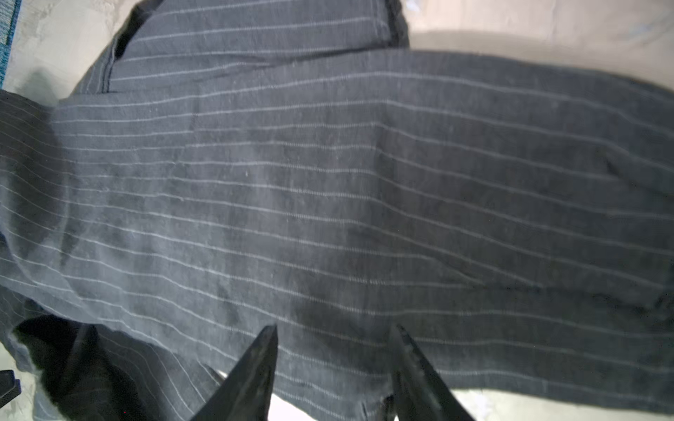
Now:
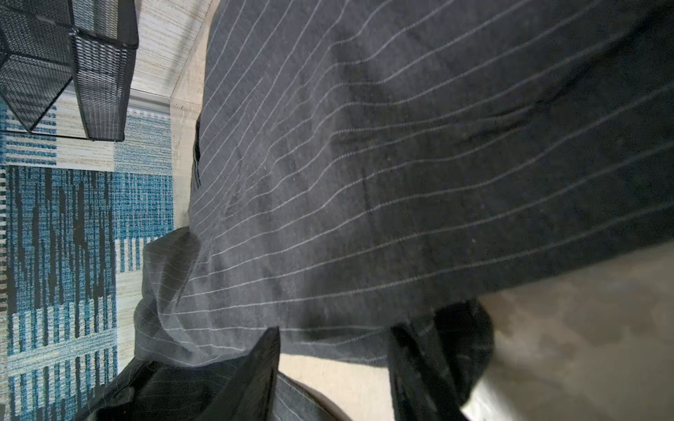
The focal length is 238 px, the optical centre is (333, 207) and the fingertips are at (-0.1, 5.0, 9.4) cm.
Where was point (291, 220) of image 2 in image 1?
[270, 258]
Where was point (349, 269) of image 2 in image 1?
[327, 345]
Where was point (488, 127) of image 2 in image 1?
[456, 278]
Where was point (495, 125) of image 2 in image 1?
[461, 279]
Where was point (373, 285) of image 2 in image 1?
[345, 366]
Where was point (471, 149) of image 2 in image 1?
[439, 283]
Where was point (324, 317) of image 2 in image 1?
[287, 369]
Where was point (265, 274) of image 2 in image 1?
[220, 293]
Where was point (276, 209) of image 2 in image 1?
[251, 233]
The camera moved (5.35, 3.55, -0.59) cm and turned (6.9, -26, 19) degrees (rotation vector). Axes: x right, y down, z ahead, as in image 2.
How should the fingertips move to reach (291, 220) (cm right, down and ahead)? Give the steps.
Same point in image 1: (270, 258)
Lens distortion: small
Without the rotation = (270, 258) rotated by (-6.9, 26, -19) degrees = (404, 289)
Parallax in x = 404 - 291 = 113 px
Pixels from centre = 404 - 333 = 71 px
Depth = (focal length * move right - pixels from centre * move ahead) / parallax = (238 * 5.35 - 71 * (-0.59)) / 113 = (1273.3 - (-41.89)) / 113 = 1315.19 / 113 = 11.6 cm
Right of the camera = (x - centre x) * depth / focal length = (291 - 333) * 11.6 / 238 = -2.0 cm
Down from the camera = (y - centre y) * depth / focal length = (220 - 207) * 11.6 / 238 = 0.6 cm
From the fingertips = (right, down, depth) - fingertips = (-2.0, 0.6, 11.6) - (-0.1, 5.0, 9.4) = (-1.9, -4.4, 2.2) cm
Between the fingers? no
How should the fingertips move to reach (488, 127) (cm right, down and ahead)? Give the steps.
Same point in image 1: (456, 278)
Lens distortion: small
Without the rotation = (456, 278) rotated by (-6.9, 26, -19) degrees = (703, 262)
Parallax in x = 703 - 488 = 215 px
Pixels from centre = 703 - 333 = 370 px
Depth = (focal length * move right - pixels from centre * move ahead) / parallax = (238 * 5.35 - 370 * (-0.59)) / 215 = (1273.3 - (-218.3)) / 215 = 1491.6 / 215 = 6.9 cm
Right of the camera = (x - centre x) * depth / focal length = (488 - 333) * 6.9 / 238 = 4.5 cm
Down from the camera = (y - centre y) * depth / focal length = (127 - 207) * 6.9 / 238 = -2.3 cm
From the fingertips = (right, down, depth) - fingertips = (4.5, -2.3, 6.9) - (-0.1, 5.0, 9.4) = (4.6, -7.3, -2.5) cm
Between the fingers? no
